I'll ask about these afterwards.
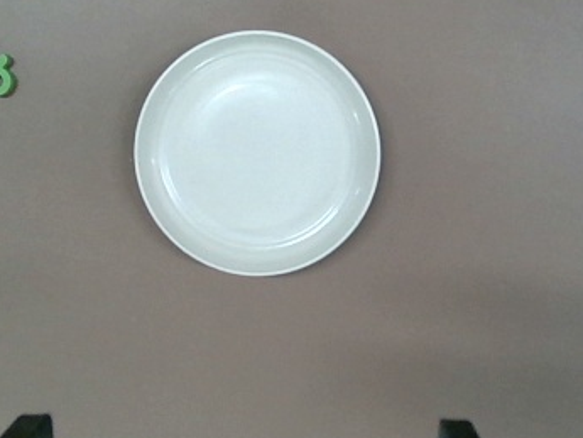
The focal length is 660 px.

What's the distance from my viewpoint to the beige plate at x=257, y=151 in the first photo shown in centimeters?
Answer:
~54.6cm
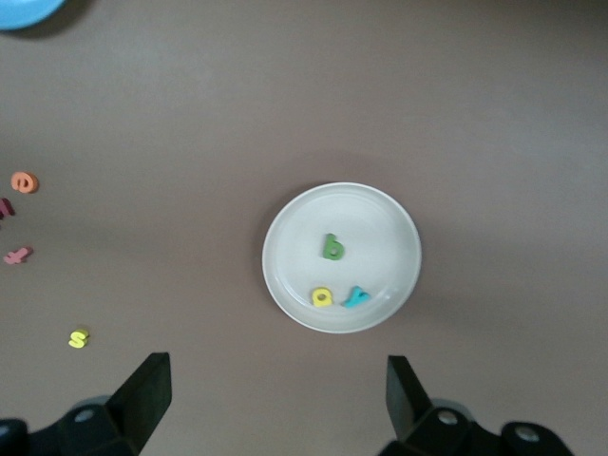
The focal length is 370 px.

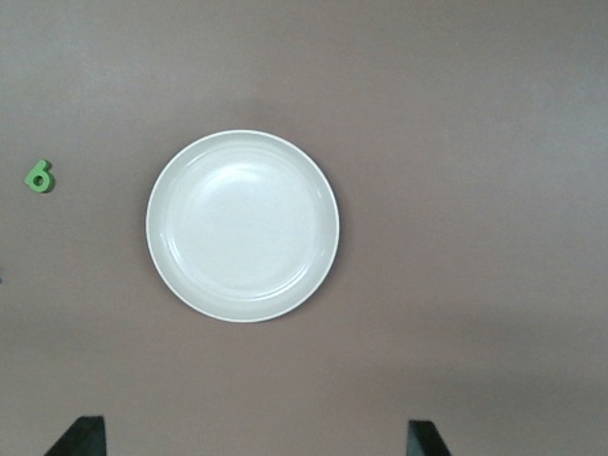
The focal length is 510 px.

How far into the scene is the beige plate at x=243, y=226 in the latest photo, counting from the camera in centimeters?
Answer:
~54.6cm
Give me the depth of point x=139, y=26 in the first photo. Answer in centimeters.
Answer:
~53.3cm
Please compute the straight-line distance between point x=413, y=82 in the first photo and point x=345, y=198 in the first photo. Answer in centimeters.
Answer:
~11.2cm
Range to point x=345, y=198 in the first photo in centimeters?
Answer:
~54.5cm
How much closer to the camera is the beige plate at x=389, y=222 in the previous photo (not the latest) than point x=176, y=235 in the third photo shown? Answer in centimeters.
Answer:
7.6cm
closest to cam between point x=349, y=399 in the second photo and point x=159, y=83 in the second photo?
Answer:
point x=159, y=83 in the second photo
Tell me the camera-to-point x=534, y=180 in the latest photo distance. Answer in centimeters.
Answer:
~54.6cm
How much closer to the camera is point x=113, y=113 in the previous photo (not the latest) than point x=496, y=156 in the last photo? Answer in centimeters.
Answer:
10.5cm
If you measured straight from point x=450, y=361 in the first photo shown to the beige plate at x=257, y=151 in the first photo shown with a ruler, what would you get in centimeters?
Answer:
~25.2cm
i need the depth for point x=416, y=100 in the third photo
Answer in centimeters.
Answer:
~53.7cm
